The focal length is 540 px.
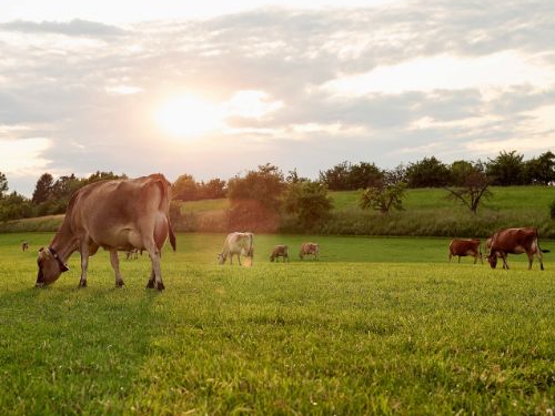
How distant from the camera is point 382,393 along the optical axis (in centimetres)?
459

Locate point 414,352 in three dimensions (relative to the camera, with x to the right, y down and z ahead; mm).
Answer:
(1488, 1579, 6110)

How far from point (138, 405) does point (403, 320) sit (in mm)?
4722

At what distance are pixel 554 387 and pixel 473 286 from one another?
916 centimetres

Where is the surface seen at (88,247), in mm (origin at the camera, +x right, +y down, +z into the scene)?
(-5172, 1096, 14455)

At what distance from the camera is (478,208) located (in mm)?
79736

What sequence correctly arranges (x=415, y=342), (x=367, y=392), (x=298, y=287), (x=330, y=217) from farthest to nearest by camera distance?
(x=330, y=217) → (x=298, y=287) → (x=415, y=342) → (x=367, y=392)

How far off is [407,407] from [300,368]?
1238 millimetres

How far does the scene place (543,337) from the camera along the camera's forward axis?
6.80 metres

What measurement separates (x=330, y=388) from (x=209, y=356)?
1510mm

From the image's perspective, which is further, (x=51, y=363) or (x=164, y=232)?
(x=164, y=232)

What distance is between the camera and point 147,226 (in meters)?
13.1

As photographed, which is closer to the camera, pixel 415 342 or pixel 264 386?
pixel 264 386

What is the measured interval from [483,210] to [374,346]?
7452cm

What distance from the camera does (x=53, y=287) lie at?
44.8ft

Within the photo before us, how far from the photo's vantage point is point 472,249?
139 feet

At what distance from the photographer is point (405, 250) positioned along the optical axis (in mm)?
54489

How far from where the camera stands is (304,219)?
78230 millimetres

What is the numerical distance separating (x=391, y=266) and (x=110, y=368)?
23.2m

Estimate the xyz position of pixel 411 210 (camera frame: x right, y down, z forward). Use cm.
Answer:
(1917, 32, 8048)

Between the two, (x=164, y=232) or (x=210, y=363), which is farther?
(x=164, y=232)

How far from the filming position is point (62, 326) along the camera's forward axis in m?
7.51

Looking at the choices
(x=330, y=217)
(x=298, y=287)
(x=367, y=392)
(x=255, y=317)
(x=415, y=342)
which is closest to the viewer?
(x=367, y=392)
